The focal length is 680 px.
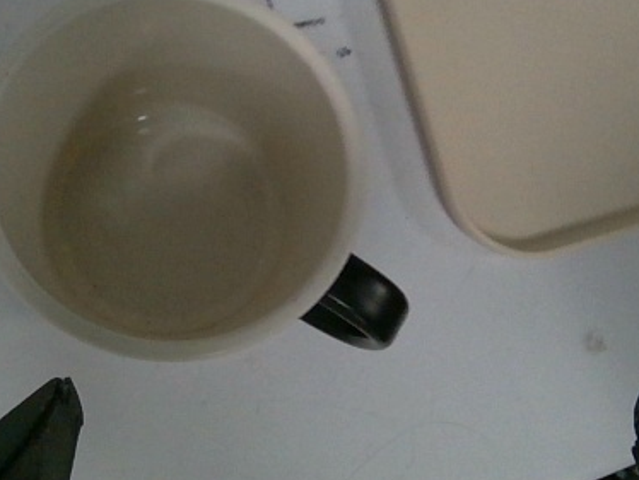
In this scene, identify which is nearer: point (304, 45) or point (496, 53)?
point (304, 45)

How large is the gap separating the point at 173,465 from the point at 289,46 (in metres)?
0.150

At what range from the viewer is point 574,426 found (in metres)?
0.279

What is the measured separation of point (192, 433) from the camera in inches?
9.52

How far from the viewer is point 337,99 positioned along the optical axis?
0.585 feet

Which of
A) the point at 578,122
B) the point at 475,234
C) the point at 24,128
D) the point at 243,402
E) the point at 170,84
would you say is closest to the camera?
the point at 24,128

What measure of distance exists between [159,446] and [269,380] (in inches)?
1.79

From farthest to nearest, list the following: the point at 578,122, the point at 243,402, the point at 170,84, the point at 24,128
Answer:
the point at 578,122 > the point at 243,402 > the point at 170,84 > the point at 24,128

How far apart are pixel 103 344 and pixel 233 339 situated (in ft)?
0.102

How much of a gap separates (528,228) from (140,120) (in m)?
0.159

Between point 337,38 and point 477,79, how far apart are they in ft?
0.198

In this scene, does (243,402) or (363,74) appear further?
(363,74)

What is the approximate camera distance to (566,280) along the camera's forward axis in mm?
285

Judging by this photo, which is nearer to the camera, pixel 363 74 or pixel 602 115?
pixel 363 74

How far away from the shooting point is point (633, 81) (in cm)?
30.2

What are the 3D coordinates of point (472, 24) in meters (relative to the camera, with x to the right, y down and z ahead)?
(0.063, -0.089, 0.286)

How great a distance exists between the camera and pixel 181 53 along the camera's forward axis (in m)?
0.206

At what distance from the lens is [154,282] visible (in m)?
0.242

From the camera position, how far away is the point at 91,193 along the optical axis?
0.782 feet

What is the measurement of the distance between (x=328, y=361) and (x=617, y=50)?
0.185 metres

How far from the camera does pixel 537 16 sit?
29.4 centimetres

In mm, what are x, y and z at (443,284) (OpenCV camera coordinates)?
(48, 17, 271)

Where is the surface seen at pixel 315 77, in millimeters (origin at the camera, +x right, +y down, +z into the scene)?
(-1, -43, 180)
